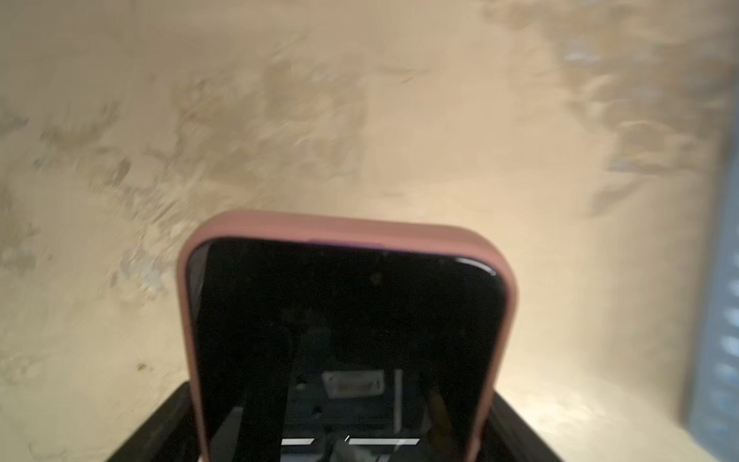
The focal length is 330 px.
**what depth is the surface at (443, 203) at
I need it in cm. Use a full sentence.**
Relative to the camera, the surface at (443, 203) sits at a depth of 22.0 centimetres.

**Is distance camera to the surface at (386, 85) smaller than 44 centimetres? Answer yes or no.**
Yes

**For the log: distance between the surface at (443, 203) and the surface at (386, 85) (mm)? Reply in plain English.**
Straight-line distance, the surface at (443, 203) to the surface at (386, 85): 82 millimetres.

